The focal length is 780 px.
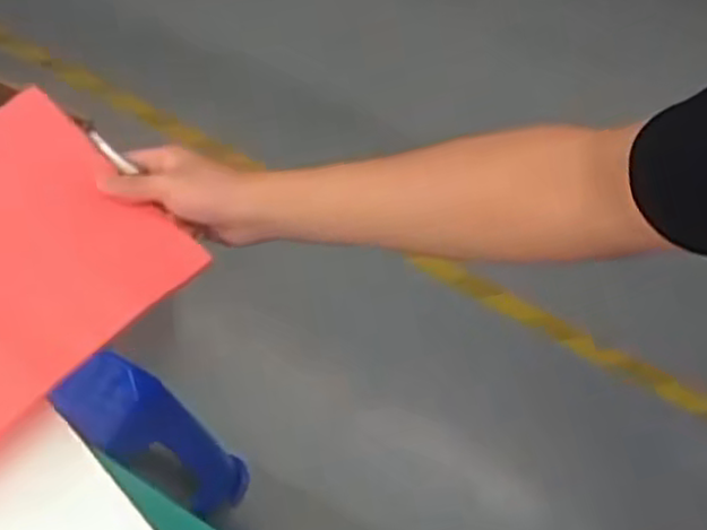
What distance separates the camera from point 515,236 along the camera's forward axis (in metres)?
0.504

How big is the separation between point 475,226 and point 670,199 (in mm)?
254

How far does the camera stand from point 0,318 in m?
0.545

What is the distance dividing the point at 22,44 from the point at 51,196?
1.356 metres

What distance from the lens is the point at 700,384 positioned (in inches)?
54.06

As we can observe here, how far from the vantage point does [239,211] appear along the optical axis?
0.589m

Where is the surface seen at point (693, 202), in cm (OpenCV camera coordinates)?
(28.9, -5.3, 66.7)

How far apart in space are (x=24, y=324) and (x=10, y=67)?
153.8 cm

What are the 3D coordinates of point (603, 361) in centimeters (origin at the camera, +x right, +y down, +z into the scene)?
(43.5, 16.8, 136.0)

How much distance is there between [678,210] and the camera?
671 mm

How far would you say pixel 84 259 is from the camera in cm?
58.0

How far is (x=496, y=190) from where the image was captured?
0.496m

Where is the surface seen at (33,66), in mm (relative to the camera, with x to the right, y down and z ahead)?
(-751, -466, 1807)

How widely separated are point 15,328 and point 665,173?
1.760 feet

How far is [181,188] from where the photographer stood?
60.4 centimetres

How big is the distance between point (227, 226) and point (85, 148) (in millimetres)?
137

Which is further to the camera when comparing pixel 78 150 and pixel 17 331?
pixel 78 150

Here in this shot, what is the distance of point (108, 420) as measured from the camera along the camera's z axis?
2.854 feet

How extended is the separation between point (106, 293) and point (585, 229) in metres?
0.337
